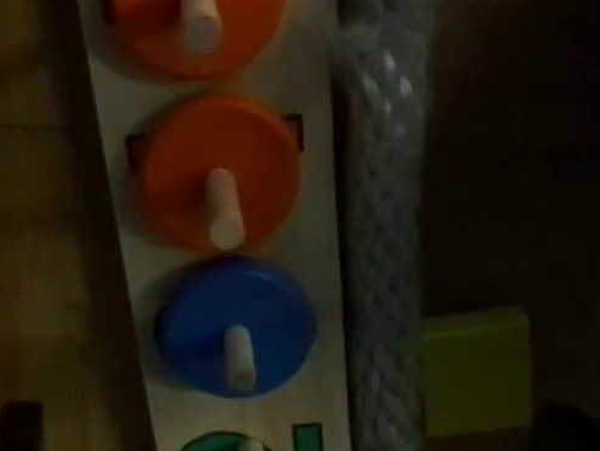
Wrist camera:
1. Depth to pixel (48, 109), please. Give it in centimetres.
21.8
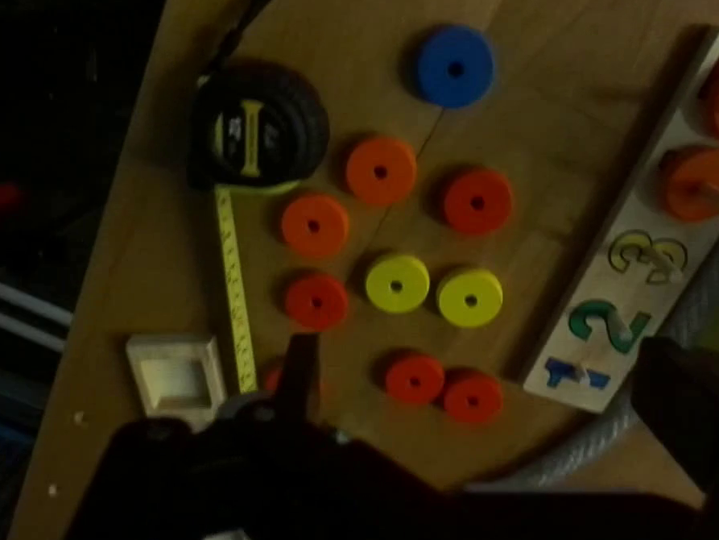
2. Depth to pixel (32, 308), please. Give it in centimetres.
144.2
